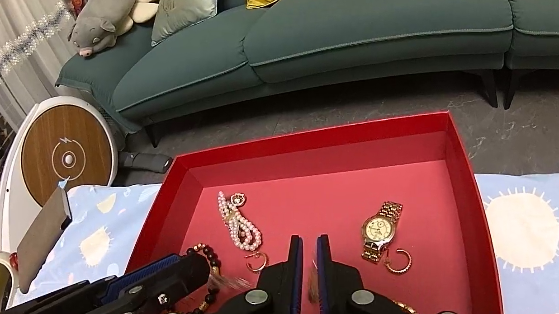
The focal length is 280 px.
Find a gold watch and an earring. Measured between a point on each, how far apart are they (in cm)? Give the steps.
Gold watch: pixel (379, 228), depth ≈ 17.5 cm
Earring: pixel (256, 255), depth ≈ 20.5 cm
Difference across the image ≈ 9.1 cm
Depth difference = 20.5 - 17.5 = 3.0 cm
Straight-line distance = √(difference across the image² + depth difference²) = √(9.1² + 3.0²) = 9.6 cm
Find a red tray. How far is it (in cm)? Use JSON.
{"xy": [311, 184], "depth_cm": 23.5}
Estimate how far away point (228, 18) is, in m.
0.845
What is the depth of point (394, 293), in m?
0.156
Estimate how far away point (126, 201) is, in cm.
30.9
